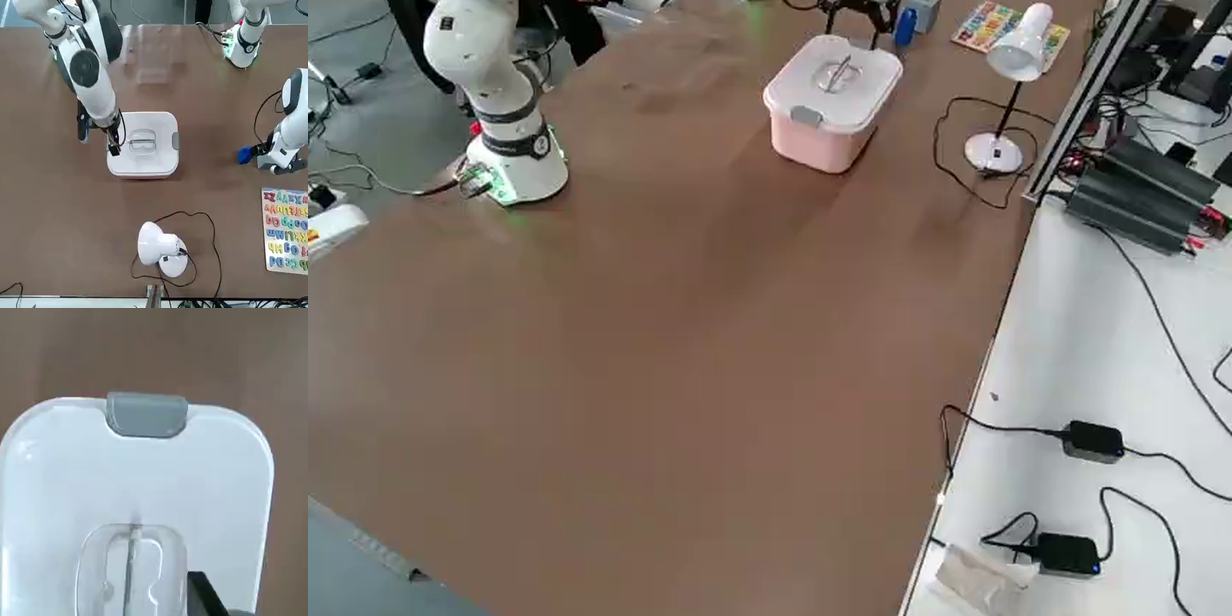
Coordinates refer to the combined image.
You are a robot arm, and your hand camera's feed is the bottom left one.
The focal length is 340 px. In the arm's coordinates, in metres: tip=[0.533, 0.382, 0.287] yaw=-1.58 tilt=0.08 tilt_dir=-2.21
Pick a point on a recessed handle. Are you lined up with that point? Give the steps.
Recessed handle: pixel (133, 584)
Spot straight below the gripper: (90, 498)
Gap right in the picture ≈ 0.038 m
Gap up in the picture ≈ -0.081 m
Picture right, in the arm's axes = (cos(yaw), sin(yaw)) = (cos(-1.58), sin(-1.58)) = (-0.009, -1.000)
Picture up, in the arm's axes = (-sin(yaw), cos(yaw)) = (1.000, -0.009)
Move = gap right × picture right + gap up × picture up = 0.038 × (-0.009, -1.000) + (-0.081) × (1.000, -0.009) = (-0.081, -0.037) m
Goal = tip + move = (0.533, 0.382) + (-0.081, -0.037) = (0.452, 0.345) m
Length of the move = √((-0.081)² + (-0.037)²) = 0.089 m
Lined up (within 0.02 m)? 0.089 ≥ 0.02, so no
